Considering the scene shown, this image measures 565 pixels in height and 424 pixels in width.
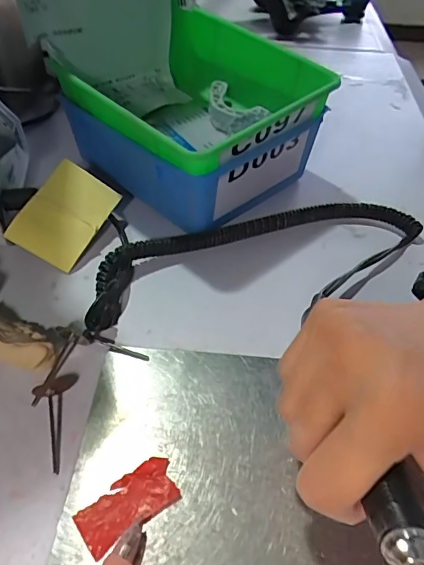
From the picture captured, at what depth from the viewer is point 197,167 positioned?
294 mm

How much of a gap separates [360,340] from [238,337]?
0.418 feet

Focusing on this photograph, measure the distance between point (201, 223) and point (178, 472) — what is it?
0.568ft

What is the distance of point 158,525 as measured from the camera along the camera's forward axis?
215 mm

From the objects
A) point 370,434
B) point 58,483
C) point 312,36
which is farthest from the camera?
point 312,36

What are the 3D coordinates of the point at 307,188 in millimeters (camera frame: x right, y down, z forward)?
(83, -82, 408)

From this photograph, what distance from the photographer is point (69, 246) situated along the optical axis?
32.4cm

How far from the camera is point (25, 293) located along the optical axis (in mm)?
310

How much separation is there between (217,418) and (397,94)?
464 millimetres

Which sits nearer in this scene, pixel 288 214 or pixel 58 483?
pixel 58 483

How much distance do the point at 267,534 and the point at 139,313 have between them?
0.148m

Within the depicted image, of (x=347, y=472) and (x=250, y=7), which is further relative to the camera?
(x=250, y=7)

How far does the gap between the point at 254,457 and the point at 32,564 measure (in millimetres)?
110

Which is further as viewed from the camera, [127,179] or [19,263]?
[127,179]

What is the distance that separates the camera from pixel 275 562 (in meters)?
0.207

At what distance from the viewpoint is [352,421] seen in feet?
0.512

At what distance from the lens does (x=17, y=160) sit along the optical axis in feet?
1.234

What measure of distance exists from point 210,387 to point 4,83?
0.347 meters

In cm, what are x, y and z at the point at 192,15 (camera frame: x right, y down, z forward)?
(-1.6, -22.7, 39.7)

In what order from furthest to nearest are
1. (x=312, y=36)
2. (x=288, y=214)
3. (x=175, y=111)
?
(x=312, y=36)
(x=175, y=111)
(x=288, y=214)

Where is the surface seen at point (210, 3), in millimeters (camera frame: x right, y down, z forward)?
(-2, -399, 668)

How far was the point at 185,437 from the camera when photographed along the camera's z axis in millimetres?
244

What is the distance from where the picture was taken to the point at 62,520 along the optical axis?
217 mm
